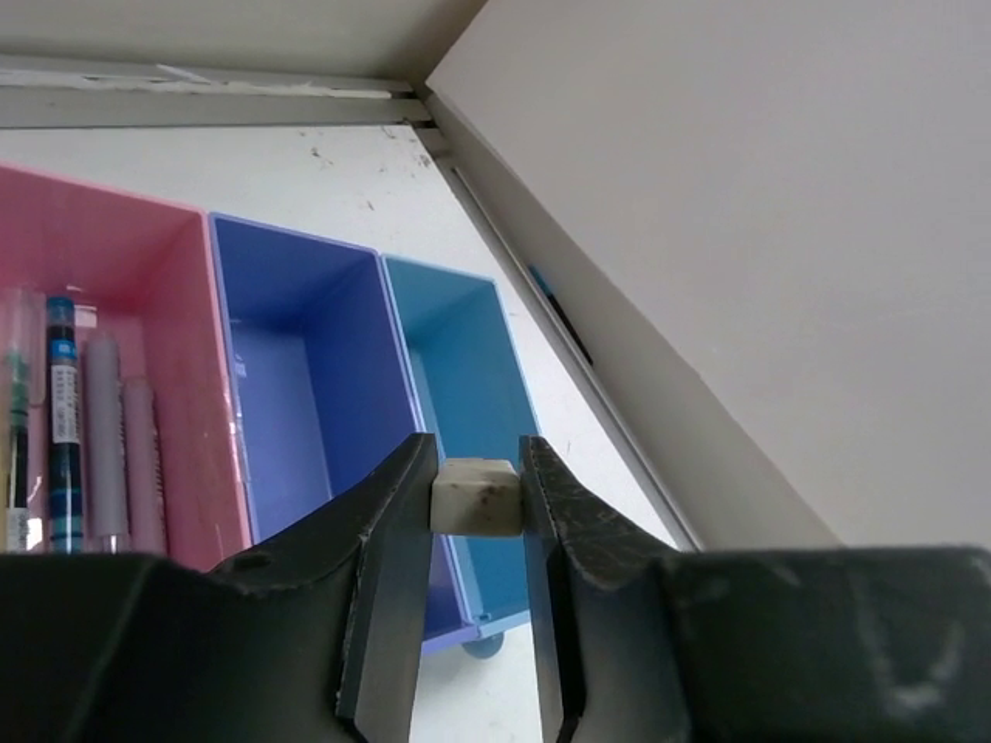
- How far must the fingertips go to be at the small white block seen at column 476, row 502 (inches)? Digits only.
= 1.0
